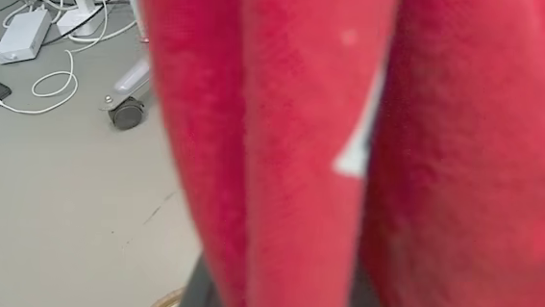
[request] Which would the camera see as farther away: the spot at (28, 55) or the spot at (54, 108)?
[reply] the spot at (28, 55)
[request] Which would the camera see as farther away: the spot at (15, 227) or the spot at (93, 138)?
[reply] the spot at (93, 138)
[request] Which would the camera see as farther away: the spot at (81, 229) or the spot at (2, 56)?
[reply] the spot at (2, 56)
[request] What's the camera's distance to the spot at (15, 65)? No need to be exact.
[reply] 44 inches
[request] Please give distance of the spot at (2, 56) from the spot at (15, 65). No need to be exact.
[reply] 2 inches
